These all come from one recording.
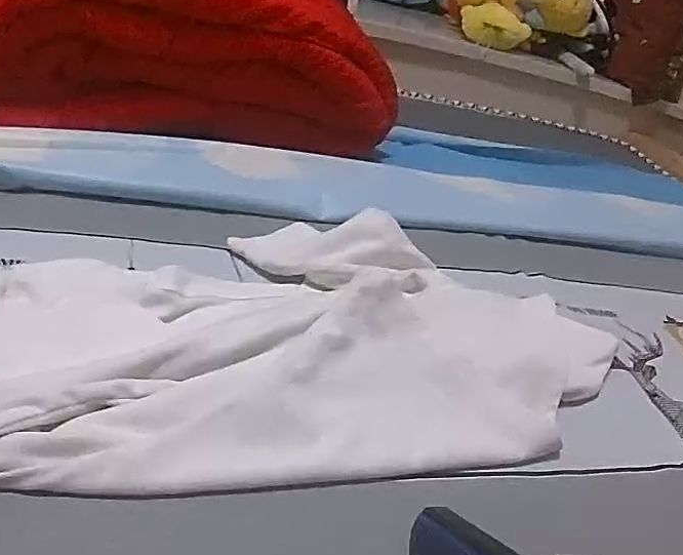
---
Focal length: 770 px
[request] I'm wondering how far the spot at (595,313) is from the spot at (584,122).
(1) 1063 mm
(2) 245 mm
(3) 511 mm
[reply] (1)
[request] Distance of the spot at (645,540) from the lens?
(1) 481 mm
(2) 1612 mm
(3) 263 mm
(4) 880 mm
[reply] (1)
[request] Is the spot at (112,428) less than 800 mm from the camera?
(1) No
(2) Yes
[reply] (2)
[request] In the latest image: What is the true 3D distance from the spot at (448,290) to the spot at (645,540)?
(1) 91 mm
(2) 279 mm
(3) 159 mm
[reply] (2)
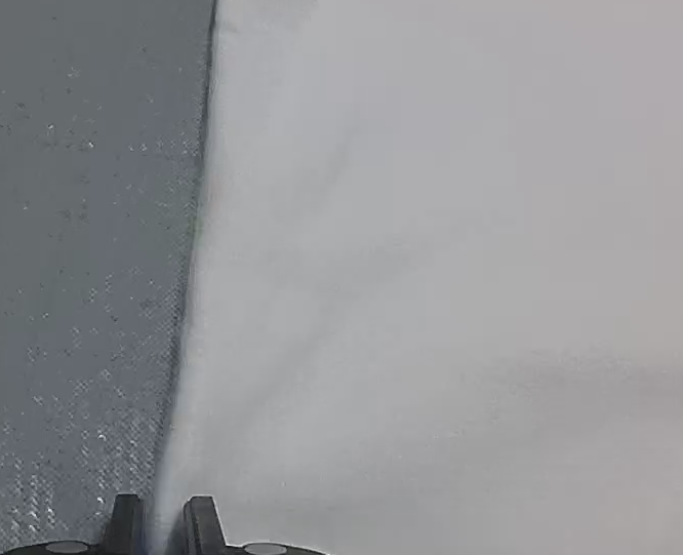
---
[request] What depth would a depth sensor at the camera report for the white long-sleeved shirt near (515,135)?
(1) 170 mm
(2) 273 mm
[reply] (2)
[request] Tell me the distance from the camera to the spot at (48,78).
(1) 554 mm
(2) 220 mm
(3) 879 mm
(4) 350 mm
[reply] (2)
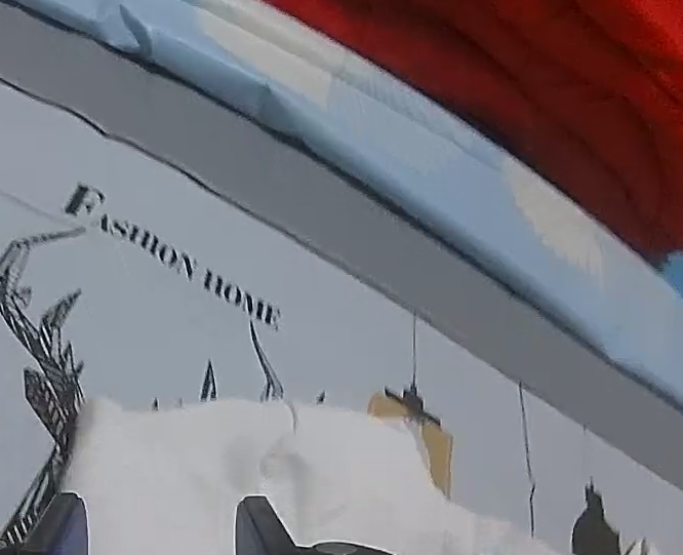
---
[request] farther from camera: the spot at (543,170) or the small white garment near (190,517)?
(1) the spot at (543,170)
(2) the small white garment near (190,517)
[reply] (1)
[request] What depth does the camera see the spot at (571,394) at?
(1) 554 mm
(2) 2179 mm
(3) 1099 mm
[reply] (1)
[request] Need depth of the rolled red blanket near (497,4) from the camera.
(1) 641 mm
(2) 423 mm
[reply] (1)
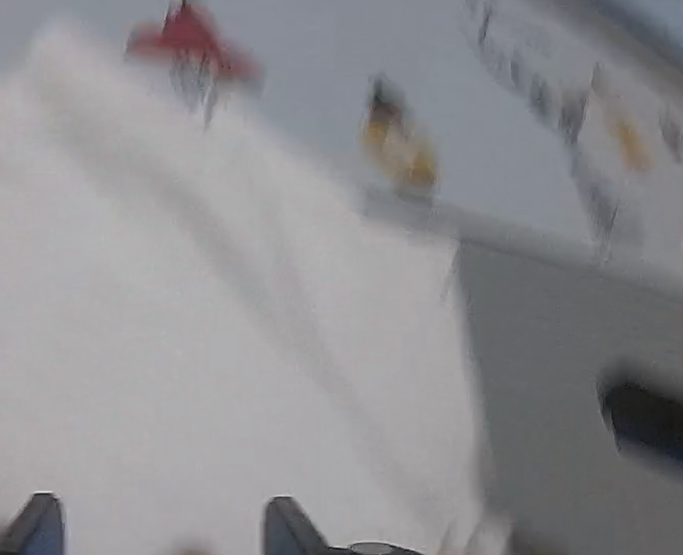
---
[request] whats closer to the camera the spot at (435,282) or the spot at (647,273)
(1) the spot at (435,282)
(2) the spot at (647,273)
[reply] (1)
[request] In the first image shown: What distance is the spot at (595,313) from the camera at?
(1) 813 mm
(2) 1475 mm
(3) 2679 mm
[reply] (1)
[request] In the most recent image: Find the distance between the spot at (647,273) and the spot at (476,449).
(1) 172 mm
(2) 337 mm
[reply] (2)
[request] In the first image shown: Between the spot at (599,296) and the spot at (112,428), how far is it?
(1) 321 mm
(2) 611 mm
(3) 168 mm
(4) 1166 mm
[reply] (2)
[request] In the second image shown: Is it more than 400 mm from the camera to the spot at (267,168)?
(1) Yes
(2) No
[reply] (2)
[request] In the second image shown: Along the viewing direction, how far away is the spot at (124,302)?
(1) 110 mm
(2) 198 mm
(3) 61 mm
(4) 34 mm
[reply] (2)
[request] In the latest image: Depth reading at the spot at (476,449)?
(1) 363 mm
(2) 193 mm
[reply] (1)
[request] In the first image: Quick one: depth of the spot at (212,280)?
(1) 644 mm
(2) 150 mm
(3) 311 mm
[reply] (1)
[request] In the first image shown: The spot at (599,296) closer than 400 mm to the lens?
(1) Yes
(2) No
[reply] (2)
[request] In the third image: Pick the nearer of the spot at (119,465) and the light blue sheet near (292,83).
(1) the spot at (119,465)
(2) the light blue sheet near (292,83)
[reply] (1)
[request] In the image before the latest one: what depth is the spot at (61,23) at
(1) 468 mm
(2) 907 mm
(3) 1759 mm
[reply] (1)
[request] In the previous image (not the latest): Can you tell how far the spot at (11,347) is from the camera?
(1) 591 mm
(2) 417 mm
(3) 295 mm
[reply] (3)
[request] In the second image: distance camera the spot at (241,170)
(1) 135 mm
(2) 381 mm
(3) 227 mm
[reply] (3)
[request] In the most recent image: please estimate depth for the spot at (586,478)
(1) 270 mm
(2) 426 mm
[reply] (2)
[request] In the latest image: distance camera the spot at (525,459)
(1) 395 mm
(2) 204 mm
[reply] (1)
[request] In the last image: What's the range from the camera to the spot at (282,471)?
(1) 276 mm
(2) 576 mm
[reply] (1)
